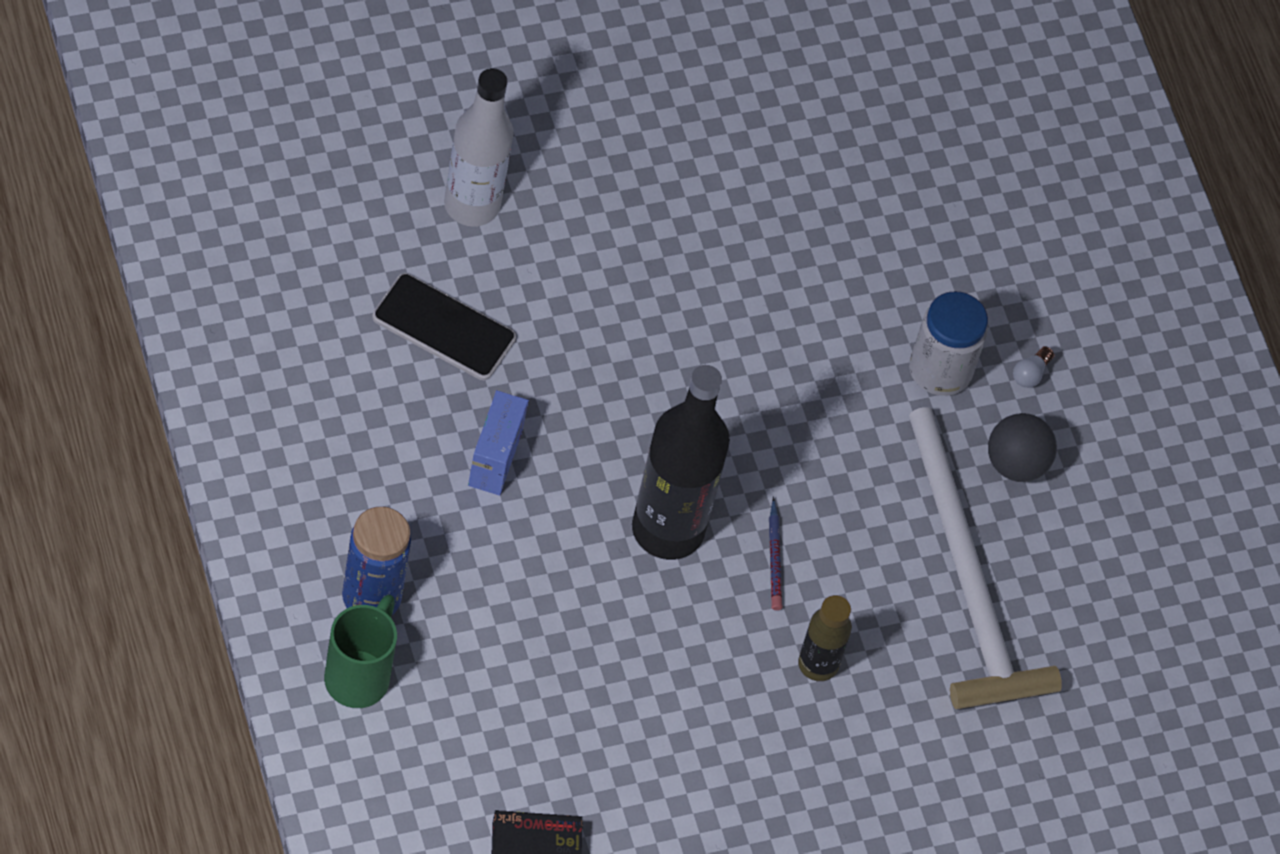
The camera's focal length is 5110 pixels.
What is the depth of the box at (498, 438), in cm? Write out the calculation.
Physical size ~ 10.0 cm
Edge pixels: (481, 489), (514, 396)
Size in the image = sqrt((514 - 481)**2 + (489 - 396)**2) = 99 px
Distance from the camera = focal length * physical size / size in the image = 5110 * 10.0 / 99 = 516.2 cm
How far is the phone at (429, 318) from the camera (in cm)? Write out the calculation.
Physical size ~ 14.2 cm
Edge pixels: (385, 294), (503, 358)
Size in the image = sqrt((503 - 385)**2 + (358 - 294)**2) = 134 px
Distance from the camera = focal length * physical size / size in the image = 5110 * 14.2 / 134 = 541.5 cm
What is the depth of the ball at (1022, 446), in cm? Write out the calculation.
Physical size ~ 7.0 cm
Edge pixels: (1022, 413), (1022, 481)
Size in the image = 481 - 413 = 68 px
Distance from the camera = focal length * physical size / size in the image = 5110 * 7.0 / 68 = 526.0 cm
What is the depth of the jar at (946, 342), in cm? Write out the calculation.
Physical size ~ 6.8 cm
Edge pixels: (918, 333), (980, 353)
Size in the image = sqrt((980 - 918)**2 + (353 - 333)**2) = 65 px
Distance from the camera = focal length * physical size / size in the image = 5110 * 6.8 / 65 = 534.6 cm
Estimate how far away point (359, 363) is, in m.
5.274
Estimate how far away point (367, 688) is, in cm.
503.9
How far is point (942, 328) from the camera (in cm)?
524.9
